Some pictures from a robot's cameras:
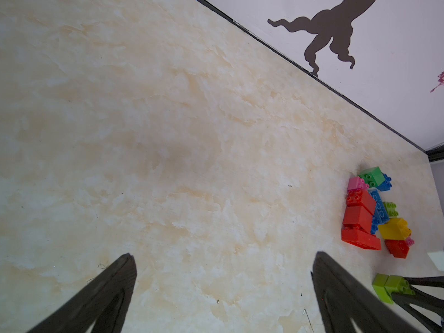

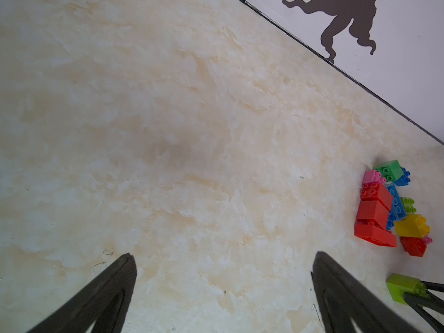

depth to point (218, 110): 292 mm
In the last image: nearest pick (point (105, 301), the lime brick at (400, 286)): point (105, 301)
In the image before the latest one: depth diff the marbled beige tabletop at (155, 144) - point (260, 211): -41 mm
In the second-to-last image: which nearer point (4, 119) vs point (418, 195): point (4, 119)
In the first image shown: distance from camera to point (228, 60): 365 mm
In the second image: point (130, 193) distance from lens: 220 mm
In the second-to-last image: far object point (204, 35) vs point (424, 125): point (424, 125)
